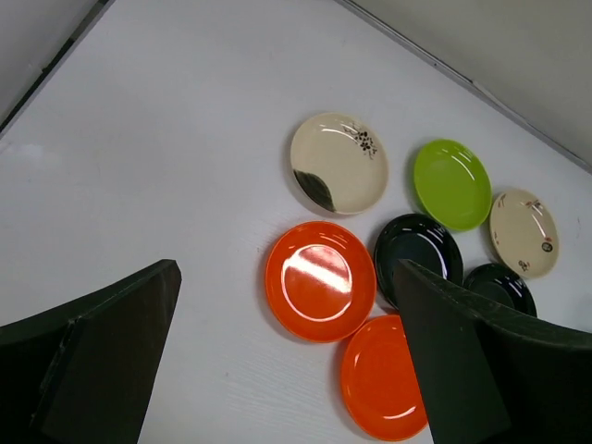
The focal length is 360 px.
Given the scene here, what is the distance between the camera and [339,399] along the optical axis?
1.456 ft

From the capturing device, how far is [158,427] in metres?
0.38

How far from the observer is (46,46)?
1.429ft

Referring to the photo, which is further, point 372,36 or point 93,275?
point 372,36

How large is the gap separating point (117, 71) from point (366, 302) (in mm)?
427

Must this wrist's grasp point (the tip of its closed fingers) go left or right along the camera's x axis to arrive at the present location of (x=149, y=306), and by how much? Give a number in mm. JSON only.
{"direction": "left", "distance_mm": 44}

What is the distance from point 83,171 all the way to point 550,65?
711 mm

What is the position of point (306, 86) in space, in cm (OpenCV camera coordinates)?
(1.2, -20.6, 52.9)

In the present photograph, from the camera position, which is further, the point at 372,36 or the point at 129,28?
the point at 372,36

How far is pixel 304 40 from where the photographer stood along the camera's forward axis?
0.55 m

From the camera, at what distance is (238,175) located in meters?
0.46

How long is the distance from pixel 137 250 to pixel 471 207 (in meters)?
0.49

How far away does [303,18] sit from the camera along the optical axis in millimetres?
556

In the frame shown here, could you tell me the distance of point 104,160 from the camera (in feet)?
1.36

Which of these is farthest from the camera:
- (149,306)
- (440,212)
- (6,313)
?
(440,212)

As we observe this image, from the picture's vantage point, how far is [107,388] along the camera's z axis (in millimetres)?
95

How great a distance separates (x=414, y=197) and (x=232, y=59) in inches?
13.01

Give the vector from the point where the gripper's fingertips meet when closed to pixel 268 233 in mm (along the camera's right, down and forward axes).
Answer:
(-32, -8, 311)

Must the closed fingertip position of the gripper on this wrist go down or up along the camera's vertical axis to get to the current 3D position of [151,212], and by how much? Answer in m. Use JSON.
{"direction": "up", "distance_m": 0.034}

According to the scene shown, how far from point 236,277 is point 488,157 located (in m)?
0.48

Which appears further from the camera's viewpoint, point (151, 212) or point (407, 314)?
point (151, 212)

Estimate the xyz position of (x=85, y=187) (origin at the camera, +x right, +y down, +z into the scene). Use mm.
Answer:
(-239, -45, 402)

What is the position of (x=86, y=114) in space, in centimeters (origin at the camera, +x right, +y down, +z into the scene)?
(-24.8, -13.2, 42.0)

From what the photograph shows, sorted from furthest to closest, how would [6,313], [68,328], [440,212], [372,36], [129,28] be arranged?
[372,36] > [440,212] > [129,28] > [6,313] > [68,328]

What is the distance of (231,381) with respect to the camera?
408 millimetres

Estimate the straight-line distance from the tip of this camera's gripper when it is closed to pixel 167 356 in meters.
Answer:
0.30

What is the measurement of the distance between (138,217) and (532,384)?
0.42m
